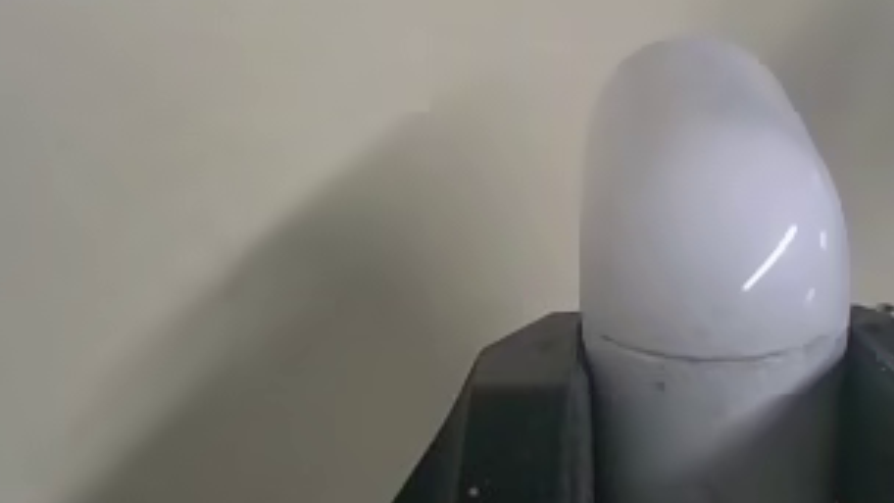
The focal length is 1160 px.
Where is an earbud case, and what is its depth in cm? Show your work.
Position in the image: (701, 254)
Edges: (583, 333), (848, 333)
Size in pixels = 848 - 583 = 265 px
Physical size ~ 1.9 cm
Distance = focal length * physical size / size in pixels = 1160 * 1.9 / 265 = 8.3 cm
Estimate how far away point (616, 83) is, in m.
0.10
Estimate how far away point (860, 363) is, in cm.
8.2
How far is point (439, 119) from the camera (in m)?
0.17
